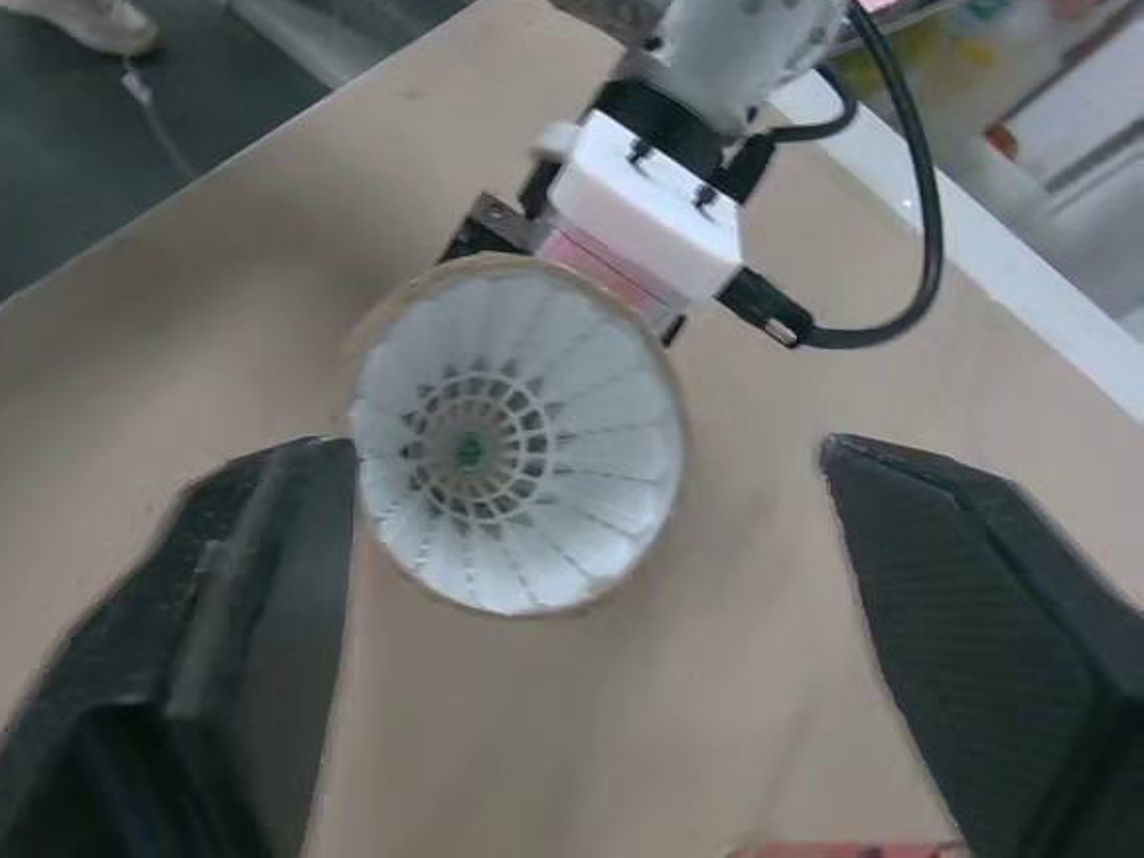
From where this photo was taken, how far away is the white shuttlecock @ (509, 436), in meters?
0.17 meters.
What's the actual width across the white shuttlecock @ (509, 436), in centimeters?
7 centimeters.
